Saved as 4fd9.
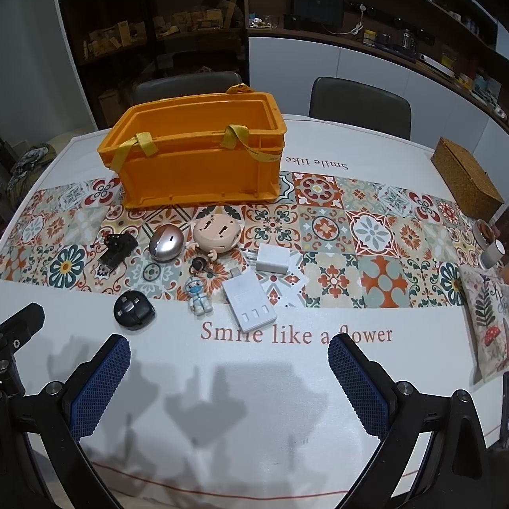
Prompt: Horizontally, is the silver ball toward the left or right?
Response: left

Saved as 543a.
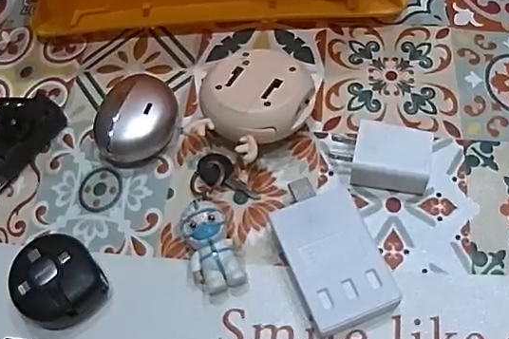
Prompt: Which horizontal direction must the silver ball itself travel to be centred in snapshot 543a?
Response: right

